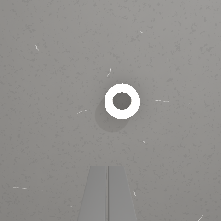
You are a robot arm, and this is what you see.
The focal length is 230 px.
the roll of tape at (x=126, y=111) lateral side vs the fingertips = Right
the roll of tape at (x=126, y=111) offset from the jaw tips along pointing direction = 245 millimetres
